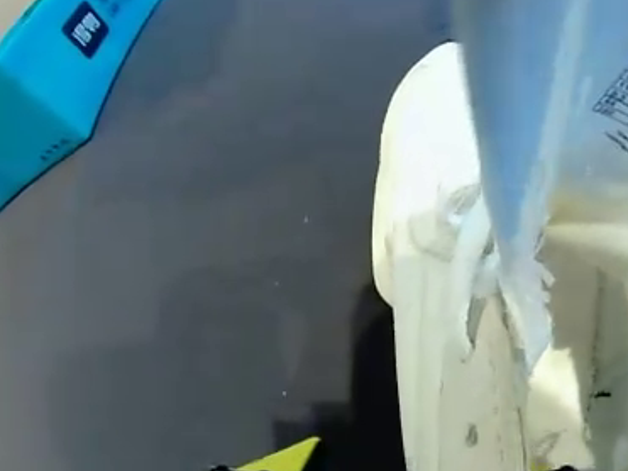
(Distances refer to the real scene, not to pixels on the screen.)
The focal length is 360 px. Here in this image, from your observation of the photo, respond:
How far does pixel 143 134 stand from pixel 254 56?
10.3 cm

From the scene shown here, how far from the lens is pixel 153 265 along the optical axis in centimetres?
20.5

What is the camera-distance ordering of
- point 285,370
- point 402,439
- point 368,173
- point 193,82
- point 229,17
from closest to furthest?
point 402,439 → point 285,370 → point 368,173 → point 193,82 → point 229,17

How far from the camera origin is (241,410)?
6.20 inches

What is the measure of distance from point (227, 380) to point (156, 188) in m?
0.136

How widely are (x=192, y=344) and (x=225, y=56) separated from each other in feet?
0.715

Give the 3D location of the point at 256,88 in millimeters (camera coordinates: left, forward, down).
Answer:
(44, 233, -102)

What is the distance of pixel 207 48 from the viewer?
0.912ft

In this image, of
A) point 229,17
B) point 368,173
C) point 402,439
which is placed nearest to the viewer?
point 402,439

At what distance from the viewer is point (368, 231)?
170 millimetres

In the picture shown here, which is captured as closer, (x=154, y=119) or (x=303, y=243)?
(x=303, y=243)

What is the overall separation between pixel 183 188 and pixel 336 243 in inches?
4.35

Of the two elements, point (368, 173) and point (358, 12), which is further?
point (358, 12)

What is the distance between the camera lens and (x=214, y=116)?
23.5 centimetres

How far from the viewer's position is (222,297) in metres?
0.182

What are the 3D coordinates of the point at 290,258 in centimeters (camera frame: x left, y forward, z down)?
(1.2, 17.7, 1.1)

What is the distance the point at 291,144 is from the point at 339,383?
0.132 metres

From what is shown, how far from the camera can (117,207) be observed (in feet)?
0.775

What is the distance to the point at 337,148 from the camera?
19.3cm

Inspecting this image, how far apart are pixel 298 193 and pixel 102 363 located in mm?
166

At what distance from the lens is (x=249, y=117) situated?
0.732ft

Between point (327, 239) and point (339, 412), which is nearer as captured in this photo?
point (339, 412)

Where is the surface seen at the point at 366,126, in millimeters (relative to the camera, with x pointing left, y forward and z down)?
(-27, 194, -62)
